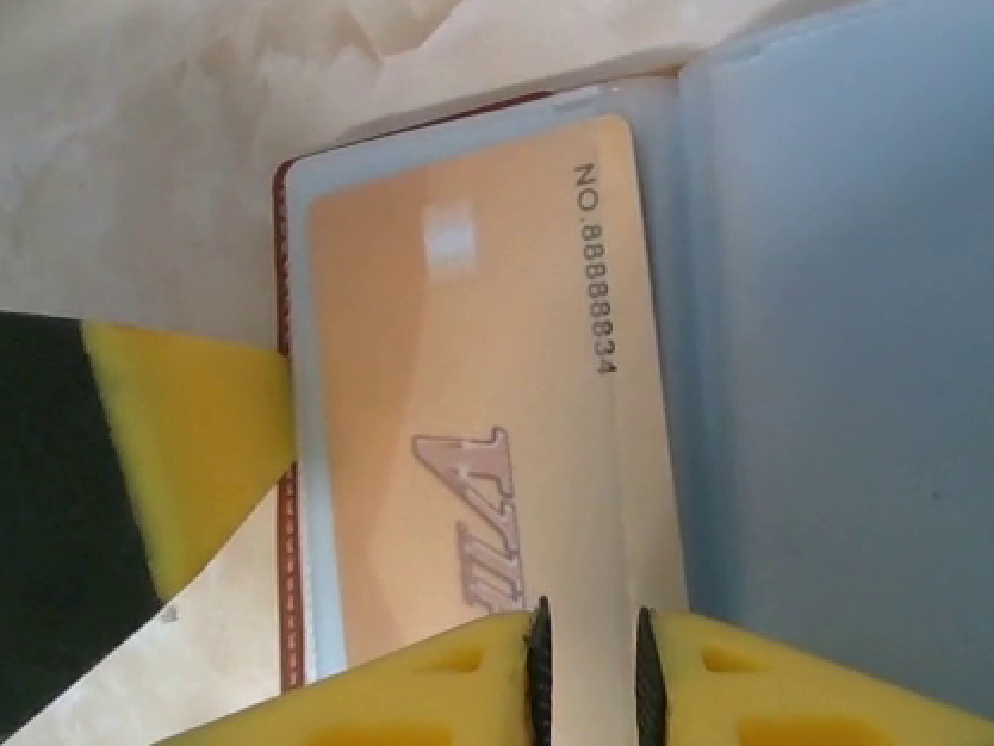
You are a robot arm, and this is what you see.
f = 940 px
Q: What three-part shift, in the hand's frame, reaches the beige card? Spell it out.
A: One centimetre to the left; zero centimetres up; three centimetres forward.
